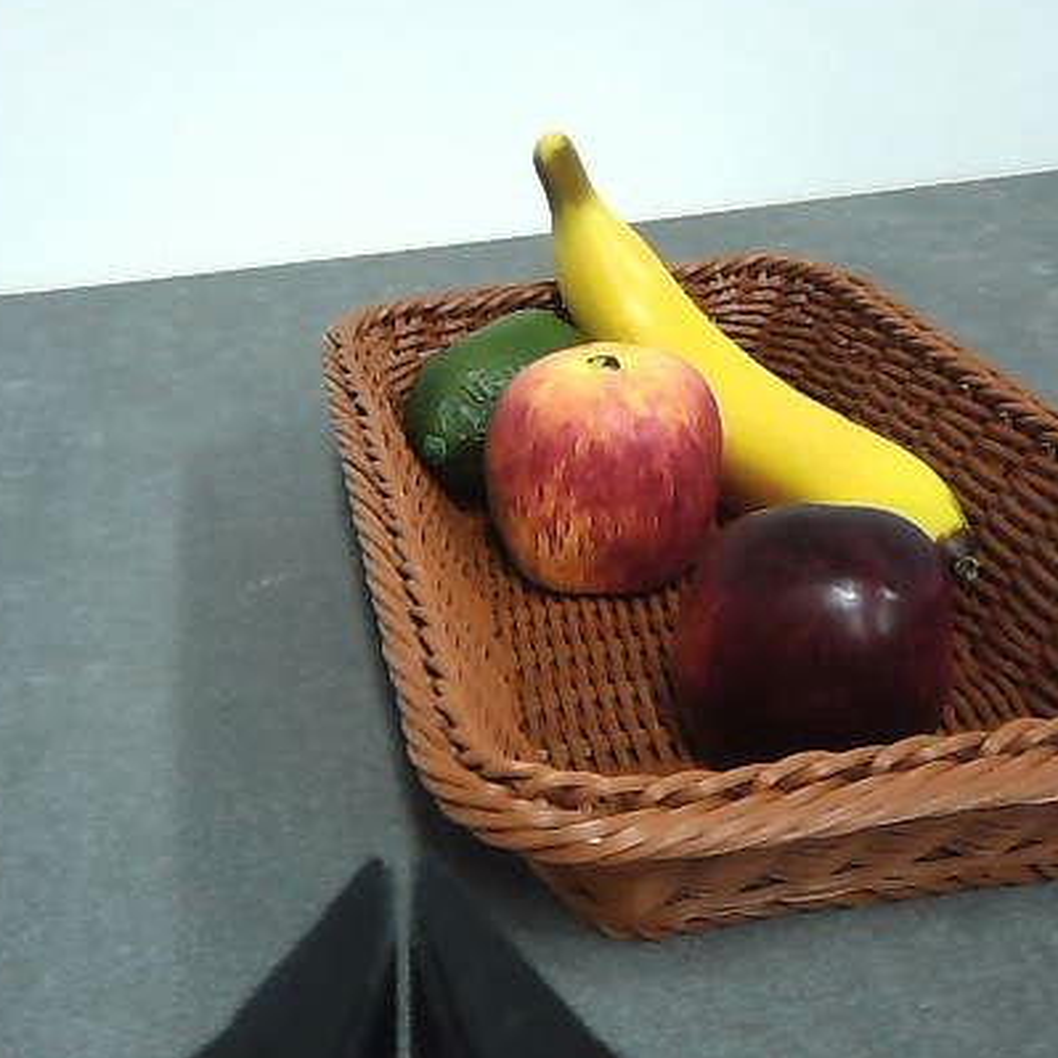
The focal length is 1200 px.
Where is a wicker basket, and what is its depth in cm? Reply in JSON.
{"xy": [465, 666], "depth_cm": 26.8}
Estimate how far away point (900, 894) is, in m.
0.262
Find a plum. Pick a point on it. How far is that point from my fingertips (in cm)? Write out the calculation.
Where the fingertips would meet: pixel (414, 893), depth ≈ 12.3 cm
Plum: pixel (810, 624), depth ≈ 26.1 cm
Forward = object depth − fingertip depth = 26.1 − 12.3 = 13.8 cm
Right of the fingertips ≈ 8.7 cm
Down from the fingertips ≈ -2.5 cm
Straight-line distance = √(forward² + right² + down²) = √(13.8² + 8.7² + (-2.5)²) = 16.5 cm
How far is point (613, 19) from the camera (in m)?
0.666
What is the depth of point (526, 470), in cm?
33.8
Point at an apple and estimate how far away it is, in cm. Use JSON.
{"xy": [603, 465], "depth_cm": 32.7}
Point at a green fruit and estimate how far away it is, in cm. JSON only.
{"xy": [475, 388], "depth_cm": 38.7}
